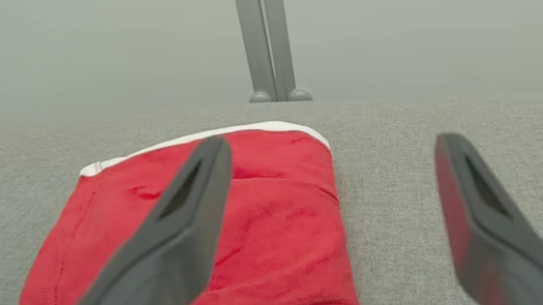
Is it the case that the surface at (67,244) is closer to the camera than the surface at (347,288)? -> No
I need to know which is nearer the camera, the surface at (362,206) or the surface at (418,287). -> The nearer one is the surface at (418,287).
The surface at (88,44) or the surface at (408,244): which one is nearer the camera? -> the surface at (408,244)
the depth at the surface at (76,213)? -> That's 13.0 in.
